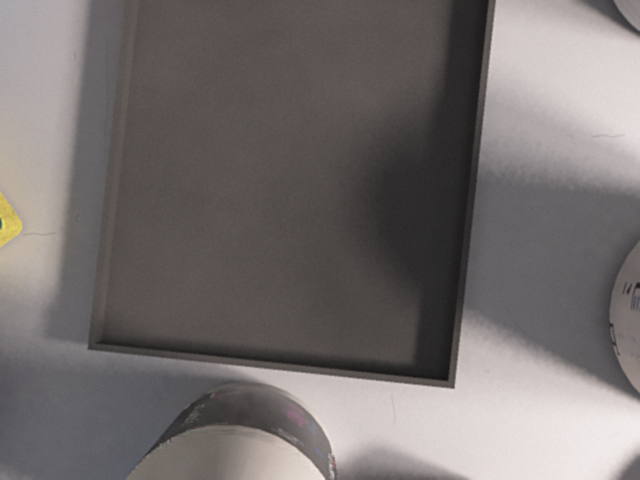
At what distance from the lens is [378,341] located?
42.6 centimetres

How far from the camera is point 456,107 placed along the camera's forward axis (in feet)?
1.401

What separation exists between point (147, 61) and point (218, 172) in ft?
0.145

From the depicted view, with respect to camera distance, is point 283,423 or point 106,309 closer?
point 283,423

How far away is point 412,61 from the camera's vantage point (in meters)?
0.427

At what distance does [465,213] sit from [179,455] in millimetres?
153

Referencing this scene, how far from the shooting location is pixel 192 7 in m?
0.427

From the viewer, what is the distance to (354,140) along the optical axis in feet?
1.400

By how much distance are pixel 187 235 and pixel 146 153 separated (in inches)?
1.21

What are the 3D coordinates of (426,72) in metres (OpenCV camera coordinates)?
(0.036, -0.056, 0.427)

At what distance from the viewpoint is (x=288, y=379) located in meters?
0.429

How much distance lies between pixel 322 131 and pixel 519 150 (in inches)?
2.63

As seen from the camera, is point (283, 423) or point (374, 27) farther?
point (374, 27)

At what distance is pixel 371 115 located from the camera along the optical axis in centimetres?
42.7

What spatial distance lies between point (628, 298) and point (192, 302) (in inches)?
5.59

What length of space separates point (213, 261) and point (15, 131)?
8.0 centimetres

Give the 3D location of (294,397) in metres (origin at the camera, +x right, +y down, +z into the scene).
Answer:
(-0.008, 0.052, 0.424)

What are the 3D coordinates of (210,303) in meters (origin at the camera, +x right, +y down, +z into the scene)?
(-0.037, 0.021, 0.426)

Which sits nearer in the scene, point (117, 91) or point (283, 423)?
point (283, 423)

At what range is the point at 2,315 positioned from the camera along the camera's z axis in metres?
0.429

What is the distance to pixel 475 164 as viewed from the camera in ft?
1.357
